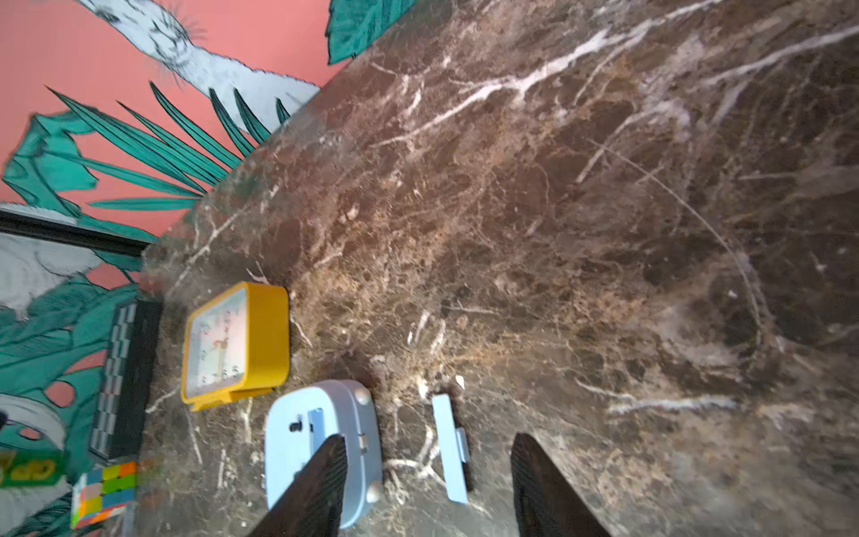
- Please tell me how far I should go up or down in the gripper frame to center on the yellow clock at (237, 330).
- Down by 10.4 centimetres
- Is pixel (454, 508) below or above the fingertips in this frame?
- Below
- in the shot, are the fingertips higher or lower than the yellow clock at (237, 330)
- Lower
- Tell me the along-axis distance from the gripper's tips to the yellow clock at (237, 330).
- 19.8 centimetres
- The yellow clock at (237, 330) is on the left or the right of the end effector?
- Left
